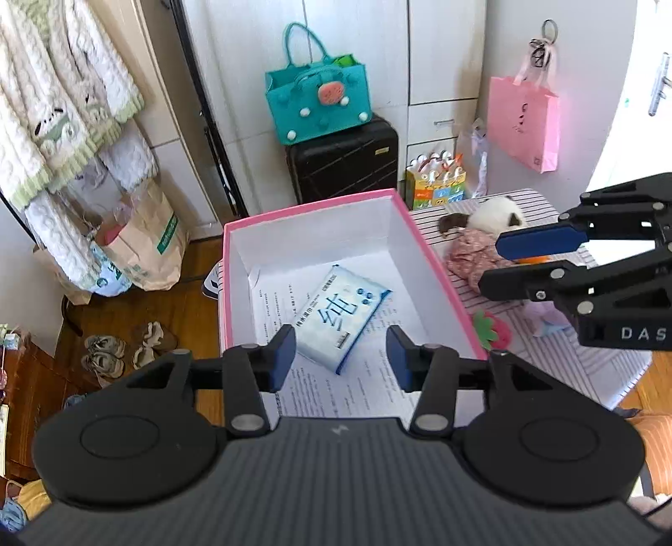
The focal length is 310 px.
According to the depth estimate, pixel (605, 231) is five inches from the camera.
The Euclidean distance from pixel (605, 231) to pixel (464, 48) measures forty-seven inches.
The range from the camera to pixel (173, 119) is thirty-eight inches.
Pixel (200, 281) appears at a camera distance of forty-nine inches.
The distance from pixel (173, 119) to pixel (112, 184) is fifteen inches.
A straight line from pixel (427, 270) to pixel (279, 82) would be thirty inches long.
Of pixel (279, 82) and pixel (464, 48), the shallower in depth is pixel (279, 82).
